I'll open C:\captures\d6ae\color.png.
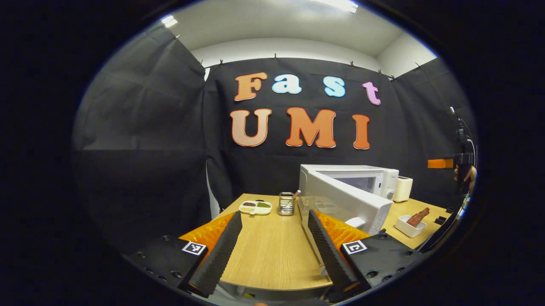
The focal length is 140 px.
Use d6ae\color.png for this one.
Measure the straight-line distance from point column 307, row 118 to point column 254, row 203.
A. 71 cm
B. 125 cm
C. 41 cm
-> A.
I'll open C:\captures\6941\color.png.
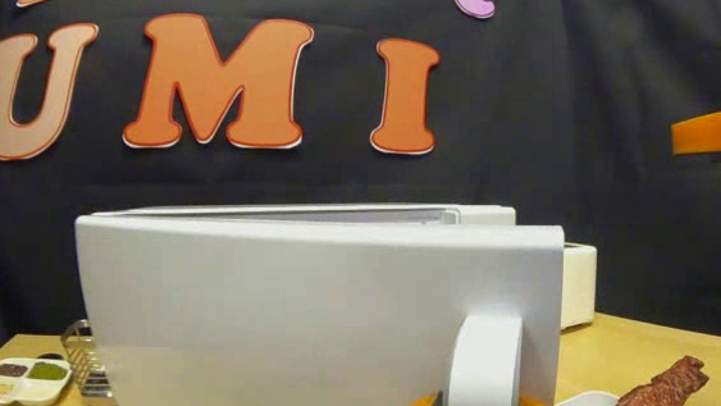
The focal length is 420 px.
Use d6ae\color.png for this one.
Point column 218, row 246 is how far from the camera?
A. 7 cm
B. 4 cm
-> A.
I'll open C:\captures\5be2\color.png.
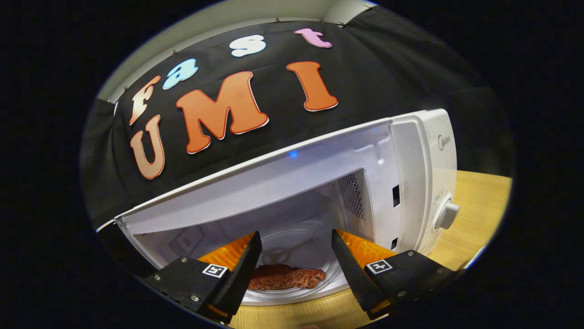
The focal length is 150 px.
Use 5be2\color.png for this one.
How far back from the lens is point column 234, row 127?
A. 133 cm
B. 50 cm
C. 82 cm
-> B.
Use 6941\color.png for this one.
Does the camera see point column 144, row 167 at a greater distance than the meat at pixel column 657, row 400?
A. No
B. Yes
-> B.
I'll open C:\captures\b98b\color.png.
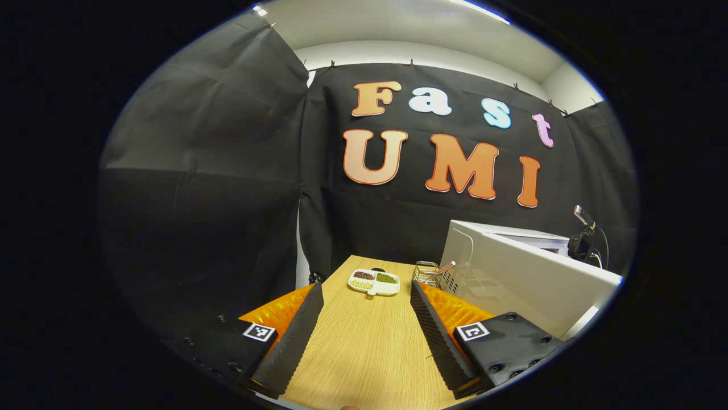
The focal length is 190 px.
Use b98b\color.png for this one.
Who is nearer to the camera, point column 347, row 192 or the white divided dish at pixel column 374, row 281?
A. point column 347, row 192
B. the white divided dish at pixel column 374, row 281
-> B.
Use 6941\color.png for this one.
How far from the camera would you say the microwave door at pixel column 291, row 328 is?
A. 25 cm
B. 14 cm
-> B.
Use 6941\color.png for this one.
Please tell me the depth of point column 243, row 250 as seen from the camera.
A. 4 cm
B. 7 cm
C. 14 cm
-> C.
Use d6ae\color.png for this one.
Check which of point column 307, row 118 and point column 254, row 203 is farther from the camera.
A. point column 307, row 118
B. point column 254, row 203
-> A.
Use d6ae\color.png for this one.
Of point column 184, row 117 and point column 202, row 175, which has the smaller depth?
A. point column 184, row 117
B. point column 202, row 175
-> A.
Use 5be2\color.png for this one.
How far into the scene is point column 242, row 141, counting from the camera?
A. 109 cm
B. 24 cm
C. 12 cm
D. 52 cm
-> D.
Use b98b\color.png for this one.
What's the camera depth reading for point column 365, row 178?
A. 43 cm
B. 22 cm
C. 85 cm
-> C.
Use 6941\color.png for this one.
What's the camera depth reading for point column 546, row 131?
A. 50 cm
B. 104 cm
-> B.
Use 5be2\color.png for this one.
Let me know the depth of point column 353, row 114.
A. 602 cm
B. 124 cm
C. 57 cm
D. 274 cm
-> C.
